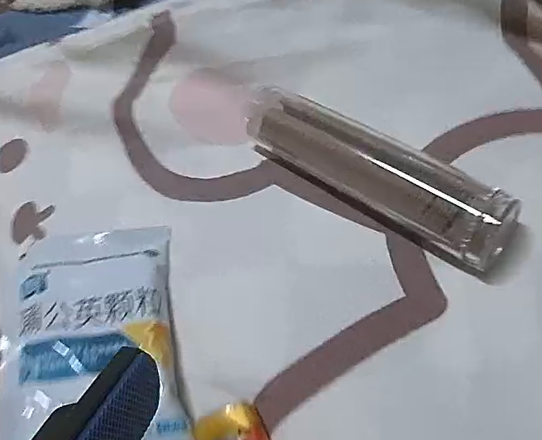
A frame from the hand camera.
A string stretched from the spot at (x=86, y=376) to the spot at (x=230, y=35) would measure 150 millimeters.
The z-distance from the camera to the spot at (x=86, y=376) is 148 millimeters.
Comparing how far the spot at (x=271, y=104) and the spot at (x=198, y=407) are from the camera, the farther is the spot at (x=271, y=104).
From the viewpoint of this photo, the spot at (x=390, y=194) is 157 millimeters away.
